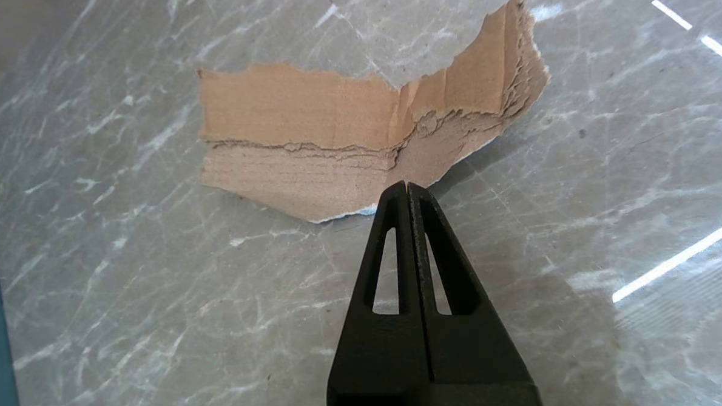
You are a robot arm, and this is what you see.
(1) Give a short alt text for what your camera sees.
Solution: A black gripper points at a torn piece of brown cardboard on a grey marbled surface.
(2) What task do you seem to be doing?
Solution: I seem to be reaching to pick up a torn piece of cardboard.
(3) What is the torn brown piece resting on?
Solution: A grey marbled surface
(4) Now find how far the cardboard scrap @ (347,140) is from the spot at (461,77). [cm] No need to be exact. Answer in JSON.
Solution: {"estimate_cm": 6}
(5) So how far is the spot at (160,272) from the spot at (579,337)? [cm] No need to be exact. Answer in JSON.
Solution: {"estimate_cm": 21}
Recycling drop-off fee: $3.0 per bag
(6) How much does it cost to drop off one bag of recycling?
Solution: $3.0
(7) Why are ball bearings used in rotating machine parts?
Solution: They reduce friction by letting the parts roll instead of slide against each other.
